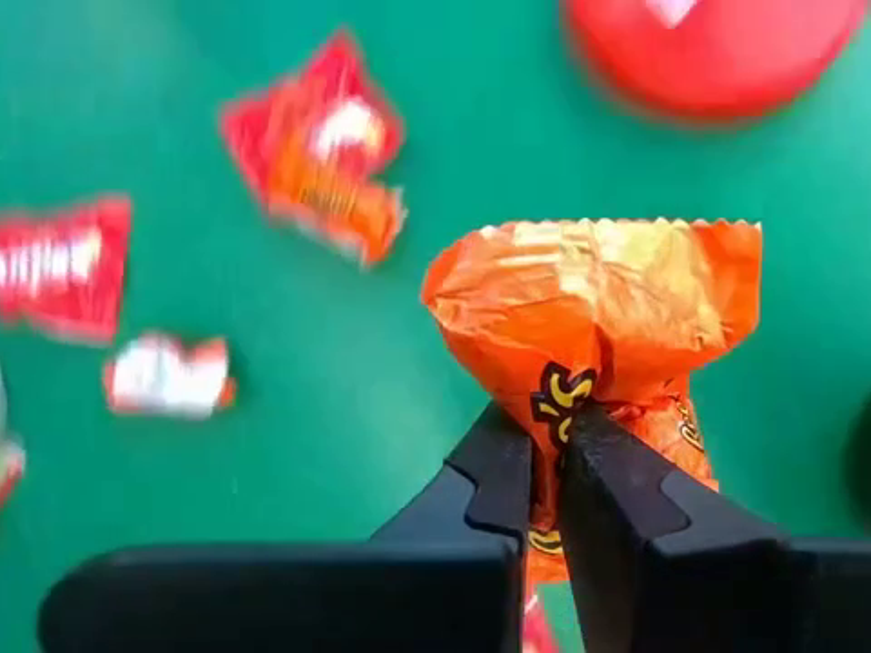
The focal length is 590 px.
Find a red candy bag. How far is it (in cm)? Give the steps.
Pixel: (55, 256)
Opposite edges: (47, 330), (58, 213)
Size in pixels = sqrt((58 - 47)**2 + (330 - 213)**2) = 118 px
Physical size ~ 6.4 cm
Distance from the camera = focal length * physical size / size in pixels = 590 * 6.4 / 118 = 32.0 cm
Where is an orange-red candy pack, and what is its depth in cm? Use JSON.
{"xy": [587, 307], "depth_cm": 8.8}
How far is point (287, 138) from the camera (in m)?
0.30
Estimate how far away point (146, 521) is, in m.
0.29
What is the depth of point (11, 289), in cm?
29.4
